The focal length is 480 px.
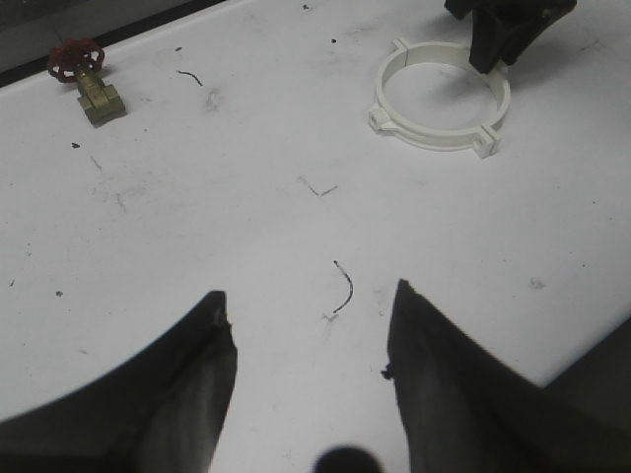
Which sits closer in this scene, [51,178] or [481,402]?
[481,402]

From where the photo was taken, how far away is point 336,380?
1.058ft

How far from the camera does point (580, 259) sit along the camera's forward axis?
36.8 centimetres

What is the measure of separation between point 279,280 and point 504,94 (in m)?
0.266

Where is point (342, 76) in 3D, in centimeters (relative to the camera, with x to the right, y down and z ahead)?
(2.6, -13.7, 47.8)

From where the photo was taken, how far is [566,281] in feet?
1.176

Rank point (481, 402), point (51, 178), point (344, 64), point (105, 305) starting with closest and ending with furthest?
point (481, 402) < point (105, 305) < point (51, 178) < point (344, 64)

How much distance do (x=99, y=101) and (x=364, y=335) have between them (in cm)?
30.8

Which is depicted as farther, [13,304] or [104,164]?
[104,164]

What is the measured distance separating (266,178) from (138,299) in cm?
14.0

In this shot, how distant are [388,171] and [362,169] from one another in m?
0.023

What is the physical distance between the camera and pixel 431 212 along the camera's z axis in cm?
39.2

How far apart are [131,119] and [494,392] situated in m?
0.439

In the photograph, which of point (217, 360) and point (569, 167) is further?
point (569, 167)

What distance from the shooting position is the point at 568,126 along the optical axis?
44.0cm

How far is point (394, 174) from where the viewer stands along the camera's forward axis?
41.3cm

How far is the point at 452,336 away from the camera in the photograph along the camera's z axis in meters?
0.096

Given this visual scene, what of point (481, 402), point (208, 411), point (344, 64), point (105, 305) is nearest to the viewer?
point (481, 402)

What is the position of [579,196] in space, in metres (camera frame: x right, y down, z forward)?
(0.215, -0.015, 0.398)

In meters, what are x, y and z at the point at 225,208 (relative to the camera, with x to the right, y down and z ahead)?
(-0.075, -0.005, 0.397)

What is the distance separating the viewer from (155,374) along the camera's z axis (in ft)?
0.261

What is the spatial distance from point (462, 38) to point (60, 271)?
0.435 m

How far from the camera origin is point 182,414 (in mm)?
82
